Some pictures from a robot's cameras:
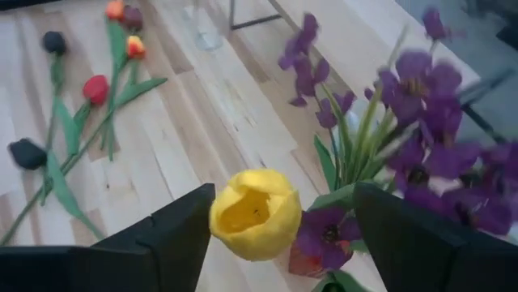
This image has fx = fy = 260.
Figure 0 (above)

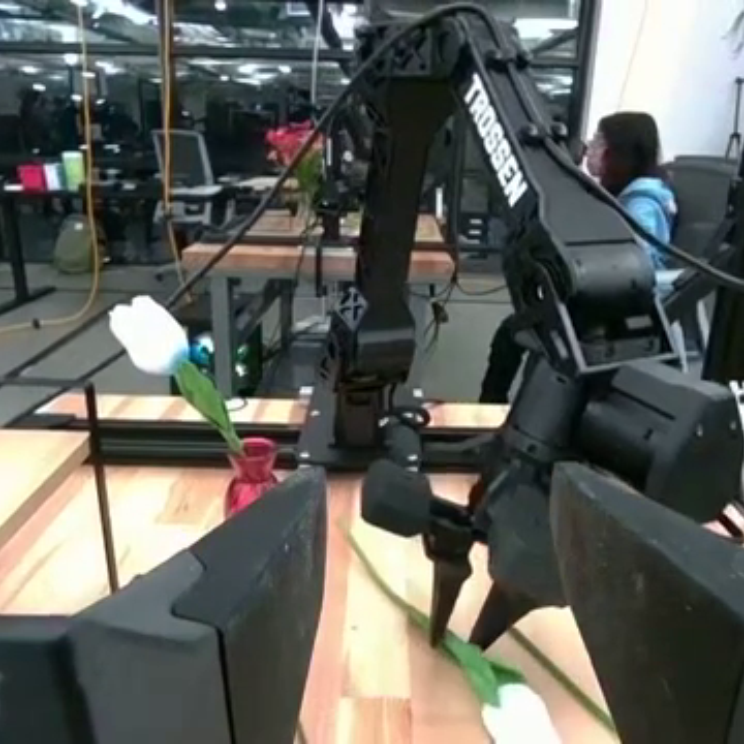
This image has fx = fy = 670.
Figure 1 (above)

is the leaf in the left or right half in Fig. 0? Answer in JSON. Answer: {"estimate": "left"}
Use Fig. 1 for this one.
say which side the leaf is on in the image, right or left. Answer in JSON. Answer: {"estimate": "left"}
